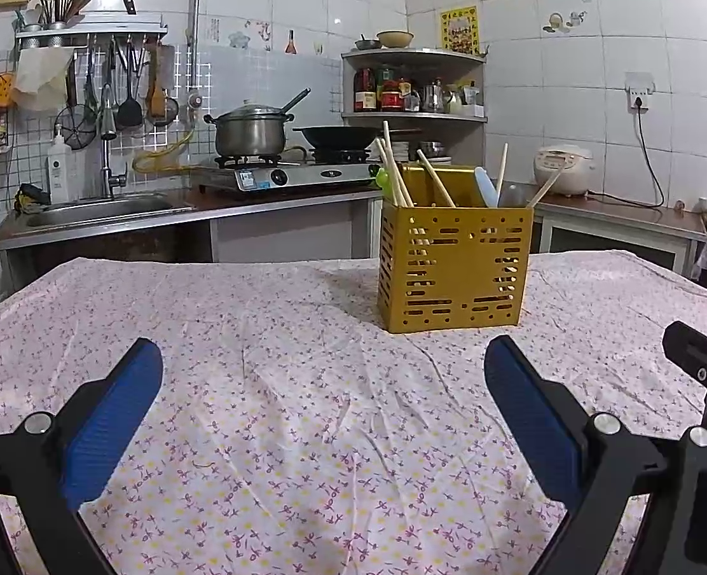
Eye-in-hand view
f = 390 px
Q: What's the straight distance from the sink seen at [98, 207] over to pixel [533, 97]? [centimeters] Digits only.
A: 187.3
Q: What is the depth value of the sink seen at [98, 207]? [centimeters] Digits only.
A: 98.0
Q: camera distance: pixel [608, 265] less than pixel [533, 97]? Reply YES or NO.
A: YES
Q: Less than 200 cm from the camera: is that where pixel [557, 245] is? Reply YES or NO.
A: YES
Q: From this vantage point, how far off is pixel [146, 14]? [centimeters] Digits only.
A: 107.3
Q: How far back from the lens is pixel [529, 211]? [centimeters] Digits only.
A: 37.4
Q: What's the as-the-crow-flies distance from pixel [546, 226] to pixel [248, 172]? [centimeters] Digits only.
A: 97.4
